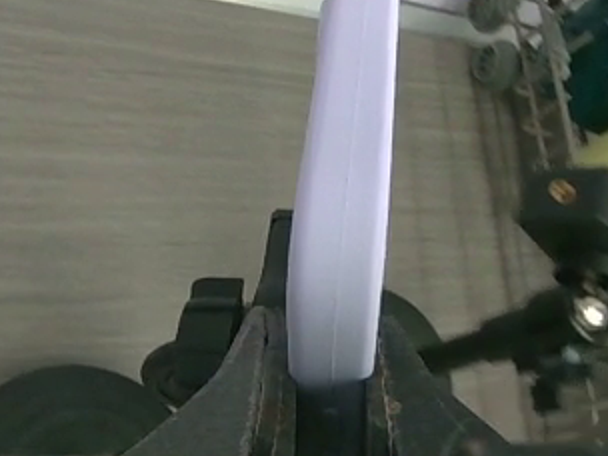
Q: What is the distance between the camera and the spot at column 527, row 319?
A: Roughly 0.310 m.
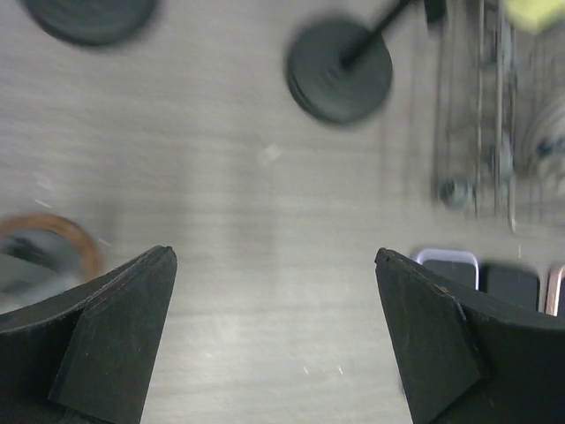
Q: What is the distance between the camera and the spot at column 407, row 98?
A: Roughly 0.365 m.
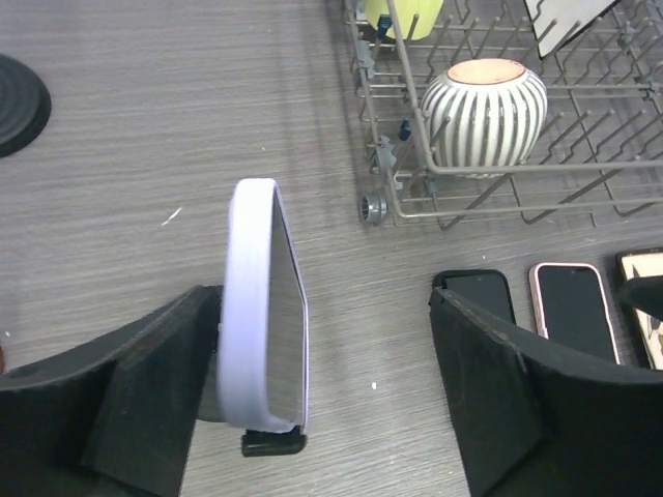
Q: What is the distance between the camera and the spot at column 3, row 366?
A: Roughly 0.314 m.
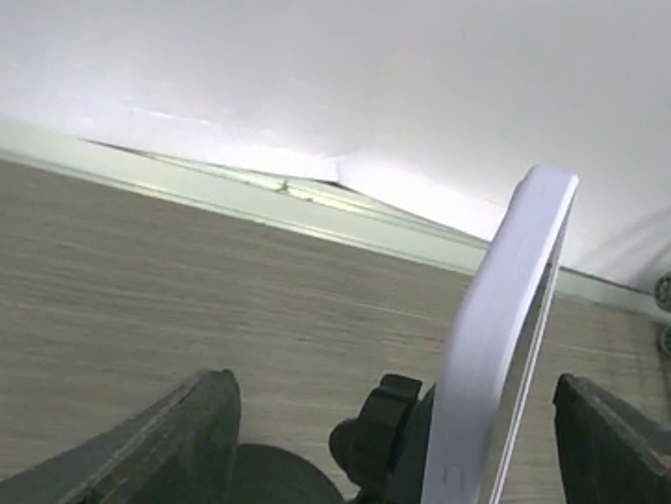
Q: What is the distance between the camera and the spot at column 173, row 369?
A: Roughly 0.386 m.
